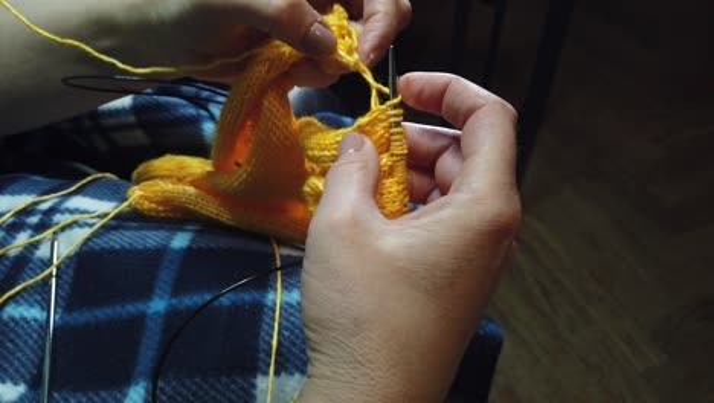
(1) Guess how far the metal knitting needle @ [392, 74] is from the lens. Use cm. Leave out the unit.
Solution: 44.0
